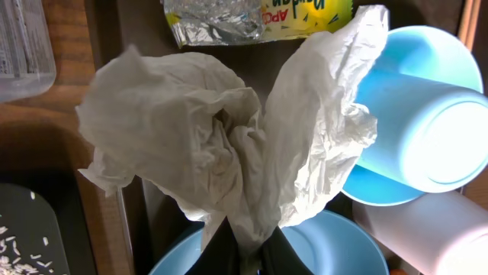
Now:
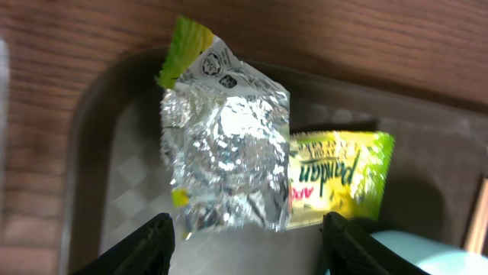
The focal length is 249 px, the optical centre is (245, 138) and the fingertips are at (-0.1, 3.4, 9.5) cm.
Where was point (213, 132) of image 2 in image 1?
out of view
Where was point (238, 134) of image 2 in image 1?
out of view
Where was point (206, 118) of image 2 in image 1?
out of view
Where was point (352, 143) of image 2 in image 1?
out of view
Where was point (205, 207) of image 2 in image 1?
[194, 25]
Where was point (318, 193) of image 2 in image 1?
[292, 15]
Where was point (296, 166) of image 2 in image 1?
out of view
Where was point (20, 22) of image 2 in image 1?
out of view
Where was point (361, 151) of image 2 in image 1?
out of view
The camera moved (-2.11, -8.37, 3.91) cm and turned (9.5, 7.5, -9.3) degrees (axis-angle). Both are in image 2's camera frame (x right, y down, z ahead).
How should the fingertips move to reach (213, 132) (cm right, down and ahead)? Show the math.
Match in image 1: out of view, so can't triangulate
Depth ≈ 10.3 cm
Right of the camera = (x - centre x) × depth / focal length = (213 - 245) × 10.3 / 249 = -1.3 cm
Down from the camera = (y - centre y) × depth / focal length = (132 - 138) × 10.3 / 249 = -0.2 cm
Offset = (right, down, depth) - fingertips = (-1.3, -0.2, 10.3) - (-0.1, 3.4, 9.5) = (-1.2, -3.6, 0.8) cm
Between the fingers? no
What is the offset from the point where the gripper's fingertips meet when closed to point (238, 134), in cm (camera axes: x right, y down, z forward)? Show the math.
Match in image 1: out of view, so can't triangulate
Depth ≈ 10.5 cm
Right of the camera = (x - centre x) × depth / focal length = (238 - 245) × 10.5 / 249 = -0.3 cm
Down from the camera = (y - centre y) × depth / focal length = (134 - 138) × 10.5 / 249 = -0.2 cm
Offset = (right, down, depth) - fingertips = (-0.3, -0.2, 10.5) - (-0.1, 3.4, 9.5) = (-0.2, -3.6, 1.0) cm
Between the fingers? no
